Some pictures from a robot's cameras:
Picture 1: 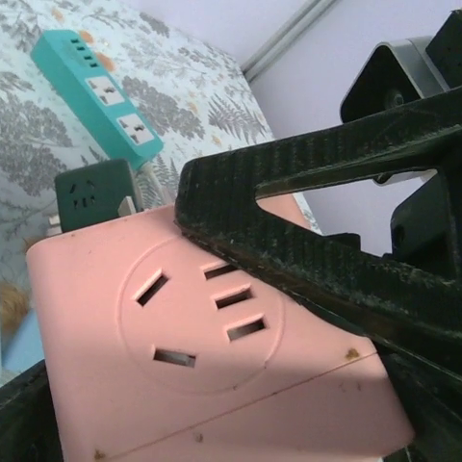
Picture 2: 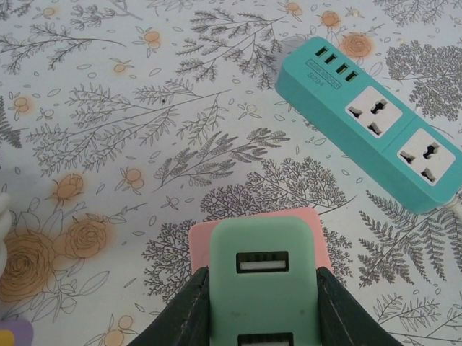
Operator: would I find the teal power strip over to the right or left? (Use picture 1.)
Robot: left
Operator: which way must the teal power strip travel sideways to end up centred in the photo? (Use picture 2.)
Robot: left
